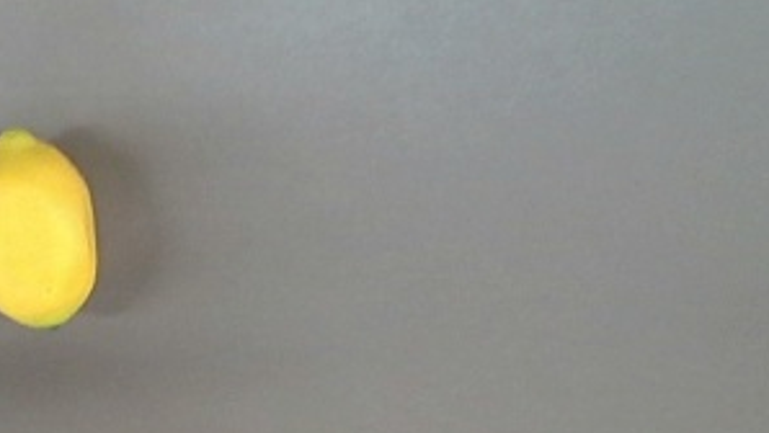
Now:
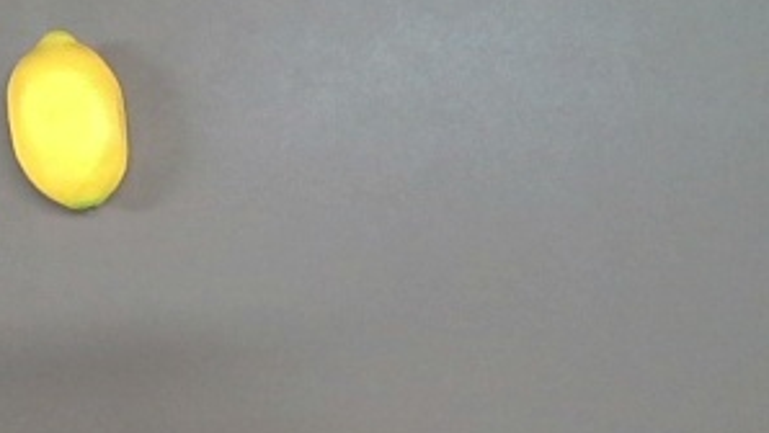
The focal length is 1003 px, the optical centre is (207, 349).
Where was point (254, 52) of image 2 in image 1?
[240, 141]
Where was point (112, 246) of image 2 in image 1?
[80, 351]
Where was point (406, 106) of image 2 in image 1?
[411, 203]
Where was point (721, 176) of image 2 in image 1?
[753, 282]
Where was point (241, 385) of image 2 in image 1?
out of view
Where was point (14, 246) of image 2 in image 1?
out of view
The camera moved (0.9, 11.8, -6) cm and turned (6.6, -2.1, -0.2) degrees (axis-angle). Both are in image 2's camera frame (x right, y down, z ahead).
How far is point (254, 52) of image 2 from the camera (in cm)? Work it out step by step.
Same point in image 1: (240, 141)
Lens distortion: small
Without the rotation = (240, 141) rotated by (-6.6, 2.1, 0.2) degrees = (277, 259)
Disparity in y = 259 − 52 = 207 px
Pixels from centre = 259 − 349 = -90 px
Depth = (focal length × move down − pixels from centre × move ahead) / disparity = (1003 × 11.8 − (-90) × (-6)) / 207 = (11835.4 − 540) / 207 = 11295.4 / 207 = 54.6 cm
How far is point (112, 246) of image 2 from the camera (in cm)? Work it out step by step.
Same point in image 1: (80, 351)
Lens distortion: small
Without the rotation = (80, 351) rotated by (-6.6, 2.1, 0.2) degrees = (116, 466)
Disparity in y = 466 − 246 = 220 px
Pixels from centre = 466 − 349 = 117 px
Depth = (focal length × move down − pixels from centre × move ahead) / disparity = (1003 × 11.8 − 117 × (-6)) / 220 = (11835.4 − (-702)) / 220 = 12537.4 / 220 = 57.0 cm
